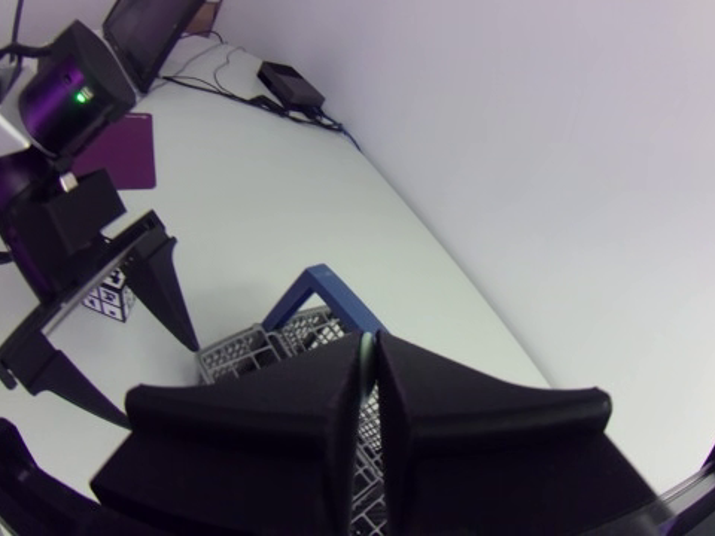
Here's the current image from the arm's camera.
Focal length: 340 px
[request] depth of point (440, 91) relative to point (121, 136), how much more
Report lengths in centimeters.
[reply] 20.7
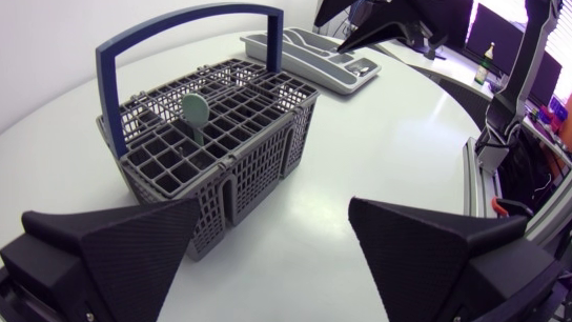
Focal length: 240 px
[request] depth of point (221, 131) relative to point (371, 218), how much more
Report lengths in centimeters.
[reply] 11.0
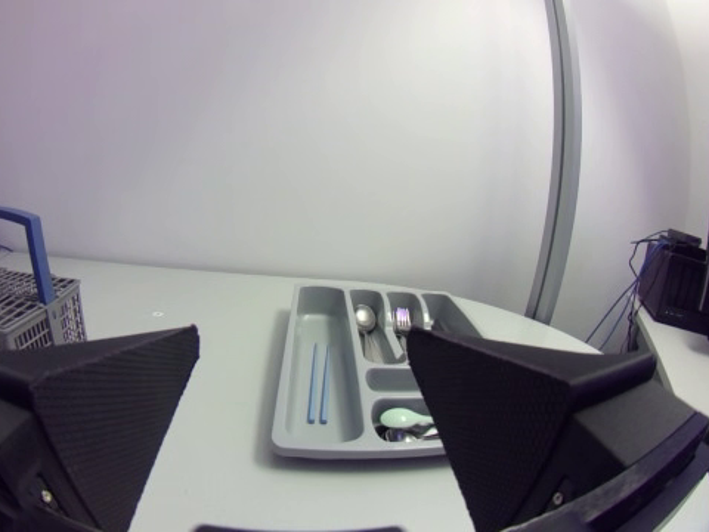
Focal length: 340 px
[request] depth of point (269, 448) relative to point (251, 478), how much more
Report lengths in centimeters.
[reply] 4.0
